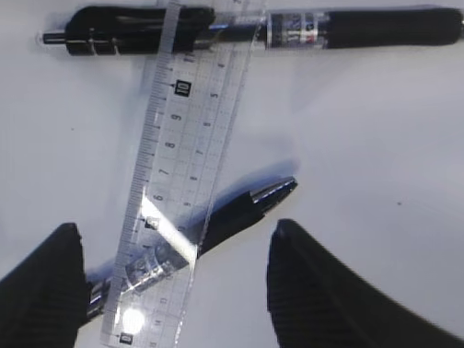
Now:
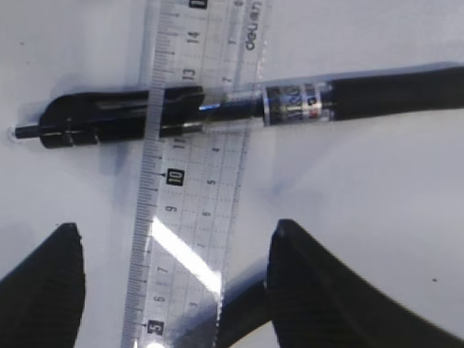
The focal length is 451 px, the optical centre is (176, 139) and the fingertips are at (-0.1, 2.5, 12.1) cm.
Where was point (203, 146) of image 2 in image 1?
[210, 62]
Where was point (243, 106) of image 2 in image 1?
[249, 28]
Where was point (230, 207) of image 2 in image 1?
[229, 119]
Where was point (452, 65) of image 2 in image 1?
[435, 6]
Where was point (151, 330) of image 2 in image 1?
[148, 225]
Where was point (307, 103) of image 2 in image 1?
[305, 29]
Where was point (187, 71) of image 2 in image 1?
out of view
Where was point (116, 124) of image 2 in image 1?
[134, 37]
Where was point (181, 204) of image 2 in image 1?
[186, 114]
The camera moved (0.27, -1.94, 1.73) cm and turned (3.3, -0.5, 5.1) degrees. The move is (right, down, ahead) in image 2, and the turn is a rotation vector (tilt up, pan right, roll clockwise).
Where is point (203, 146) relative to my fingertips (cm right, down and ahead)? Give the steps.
Match in image 1: (210, 62)
Lens distortion: small
Without the rotation = (210, 62) rotated by (-3.3, 0.5, -5.1) degrees = (208, 86)
Shift in y = 86 - 146 = -60 px
Pixels from centre = 86 - 139 = -53 px
Depth = (focal length * move down - pixels from centre * move ahead) / shift = (451 * (-1.94) - (-53) * 1.73) / (-60) = (-874.94 - (-91.69)) / (-60) = -783.25 / (-60) = 13.1 cm
Right of the camera = (x - centre x) * depth / focal length = (203 - 176) * 13.1 / 451 = 0.8 cm
Down from the camera = (y - centre y) * depth / focal length = (146 - 139) * 13.1 / 451 = 0.2 cm
From the fingertips = (right, down, depth) - fingertips = (0.8, 0.2, 13.1) - (-0.1, 2.5, 12.1) = (0.9, -2.3, 1.0) cm
Between the fingers? no
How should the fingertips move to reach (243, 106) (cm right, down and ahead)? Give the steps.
Match in image 1: (249, 28)
Lens distortion: small
Without the rotation = (249, 28) rotated by (-3.3, 0.5, -5.1) degrees = (243, 49)
Shift in y = 49 - 106 = -57 px
Pixels from centre = 49 - 139 = -90 px
Depth = (focal length * move down - pixels from centre * move ahead) / shift = (451 * (-1.94) - (-90) * 1.73) / (-57) = (-874.94 - (-155.7)) / (-57) = -719.24 / (-57) = 12.6 cm
Right of the camera = (x - centre x) * depth / focal length = (243 - 176) * 12.6 / 451 = 1.9 cm
Down from the camera = (y - centre y) * depth / focal length = (106 - 139) * 12.6 / 451 = -0.9 cm
From the fingertips = (right, down, depth) - fingertips = (1.9, -0.9, 12.6) - (-0.1, 2.5, 12.1) = (2.0, -3.4, 0.5) cm
Between the fingers? no
